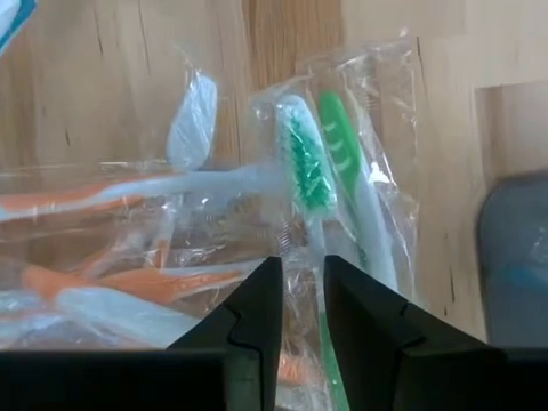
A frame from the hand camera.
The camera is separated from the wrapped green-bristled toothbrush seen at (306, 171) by 12.7 cm.
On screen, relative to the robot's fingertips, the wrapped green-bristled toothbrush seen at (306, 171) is higher.
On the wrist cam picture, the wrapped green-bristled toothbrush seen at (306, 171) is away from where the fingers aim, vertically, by 2.2 cm up.
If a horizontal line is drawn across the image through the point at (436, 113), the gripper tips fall below it.
